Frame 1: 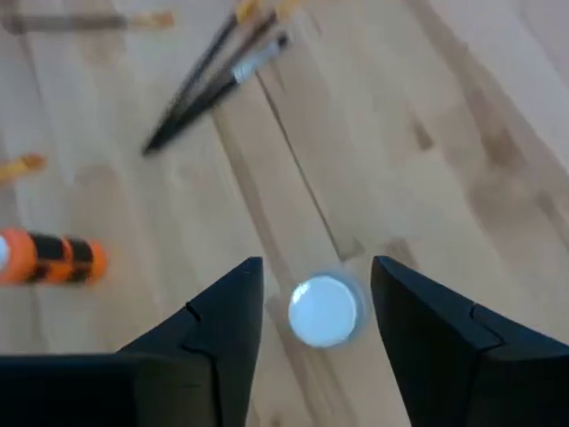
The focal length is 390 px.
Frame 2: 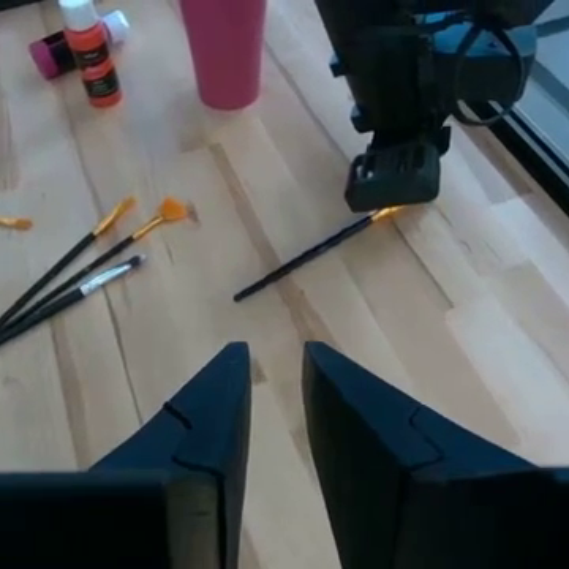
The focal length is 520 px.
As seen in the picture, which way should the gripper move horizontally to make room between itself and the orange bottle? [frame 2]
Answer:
Right.
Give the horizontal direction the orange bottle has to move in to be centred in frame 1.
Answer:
Right.
